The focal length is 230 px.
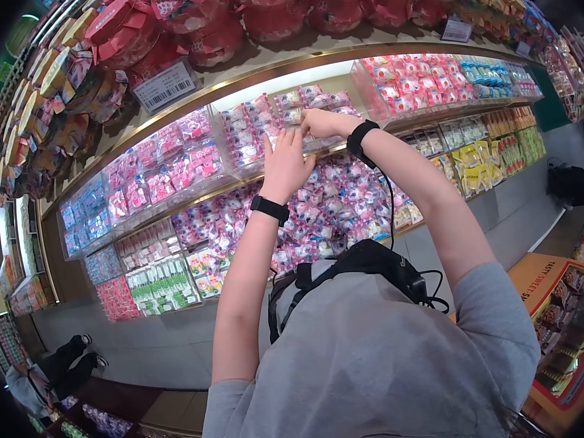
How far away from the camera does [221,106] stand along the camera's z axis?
46.0 centimetres

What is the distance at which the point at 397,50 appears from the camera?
0.905ft

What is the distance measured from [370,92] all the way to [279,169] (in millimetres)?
300

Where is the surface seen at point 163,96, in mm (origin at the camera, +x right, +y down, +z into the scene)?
(-196, -181, 258)

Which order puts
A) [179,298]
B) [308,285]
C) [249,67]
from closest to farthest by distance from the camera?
[249,67], [308,285], [179,298]

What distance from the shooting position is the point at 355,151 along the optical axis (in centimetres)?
35.1

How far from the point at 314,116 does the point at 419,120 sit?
314mm

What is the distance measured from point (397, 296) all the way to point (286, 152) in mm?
296

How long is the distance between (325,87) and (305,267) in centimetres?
43.4

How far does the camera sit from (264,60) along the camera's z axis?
27.4 cm

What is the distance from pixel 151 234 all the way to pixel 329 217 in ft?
1.961

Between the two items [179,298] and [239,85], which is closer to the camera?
[239,85]

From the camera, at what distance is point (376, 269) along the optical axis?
0.387 meters

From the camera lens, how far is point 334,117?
1.171ft

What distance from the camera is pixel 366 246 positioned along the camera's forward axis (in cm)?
45.8

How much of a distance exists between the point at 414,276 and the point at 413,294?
0.046 meters

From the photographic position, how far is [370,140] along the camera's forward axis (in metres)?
0.312

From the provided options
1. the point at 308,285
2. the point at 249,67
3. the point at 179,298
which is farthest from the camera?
the point at 179,298

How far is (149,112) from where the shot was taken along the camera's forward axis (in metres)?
0.274

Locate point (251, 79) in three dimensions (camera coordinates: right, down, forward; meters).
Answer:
(-0.063, -0.208, 0.284)

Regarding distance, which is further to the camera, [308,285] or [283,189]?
[308,285]

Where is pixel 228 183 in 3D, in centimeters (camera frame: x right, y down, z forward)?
(-15.0, -8.2, 50.7)
